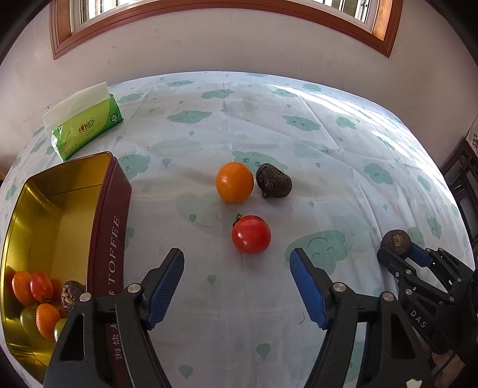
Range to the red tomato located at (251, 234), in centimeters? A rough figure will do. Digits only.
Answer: 14
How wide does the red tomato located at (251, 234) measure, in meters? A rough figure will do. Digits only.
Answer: 0.03
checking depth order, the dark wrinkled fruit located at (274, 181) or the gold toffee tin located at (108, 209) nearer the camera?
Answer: gold toffee tin
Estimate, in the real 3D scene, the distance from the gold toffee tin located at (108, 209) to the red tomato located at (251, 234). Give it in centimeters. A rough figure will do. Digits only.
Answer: 12
